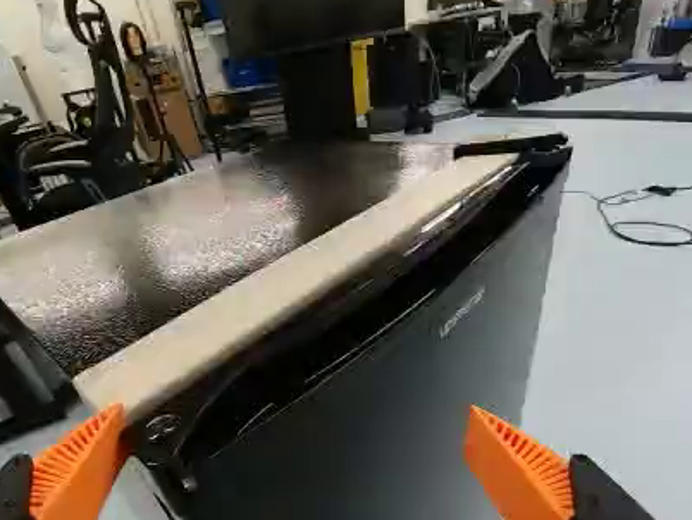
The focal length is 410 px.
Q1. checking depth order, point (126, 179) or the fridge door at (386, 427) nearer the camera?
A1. fridge door at (386, 427)

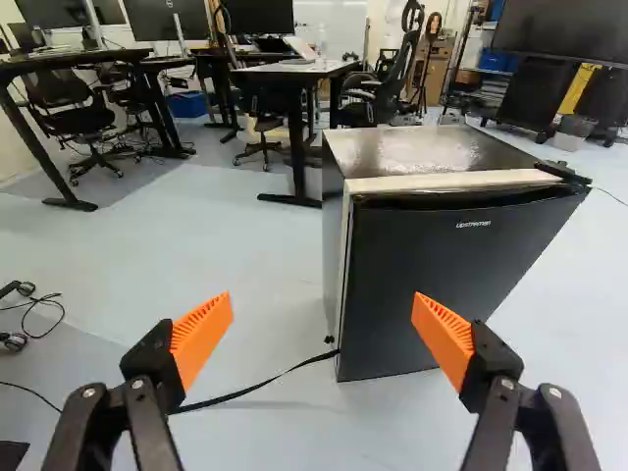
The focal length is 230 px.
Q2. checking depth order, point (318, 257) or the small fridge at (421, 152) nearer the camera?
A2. small fridge at (421, 152)

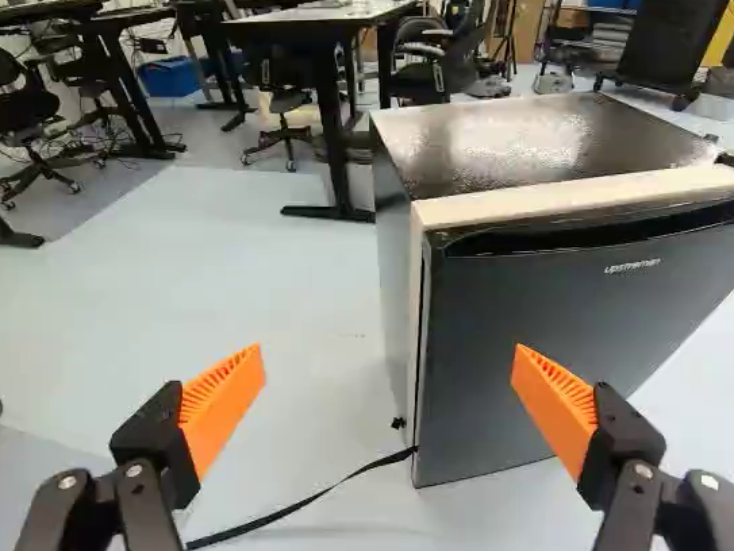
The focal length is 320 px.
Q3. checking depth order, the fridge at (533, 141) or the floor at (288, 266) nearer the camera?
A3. fridge

